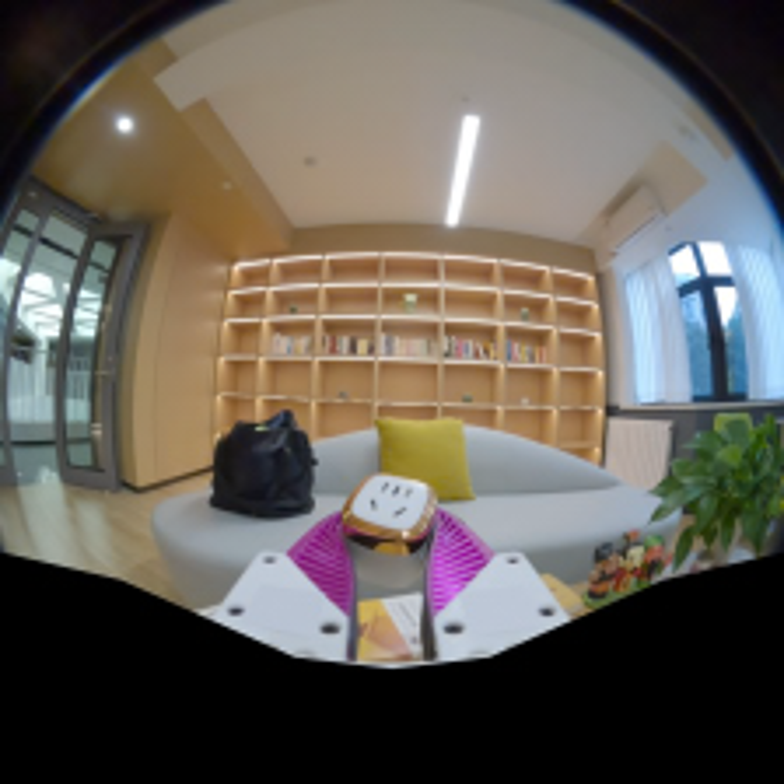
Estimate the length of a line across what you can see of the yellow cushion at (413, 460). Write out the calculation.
Actual size ≈ 36.2 cm
Edge pixels: (383, 460), (467, 460)
Size in the image = 467 − 383 = 84 px
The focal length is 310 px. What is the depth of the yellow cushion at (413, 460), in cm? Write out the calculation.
Depth = focal length × actual size / size in the image = 310 × 36.2 / 84 = 133.6 cm
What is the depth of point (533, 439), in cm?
275.7
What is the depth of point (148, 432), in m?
1.724
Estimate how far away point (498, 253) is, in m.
2.601
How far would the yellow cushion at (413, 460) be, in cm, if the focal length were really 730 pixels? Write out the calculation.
Depth = focal length × actual size / size in the image = 730 × 36.2 / 84 = 314.6 cm
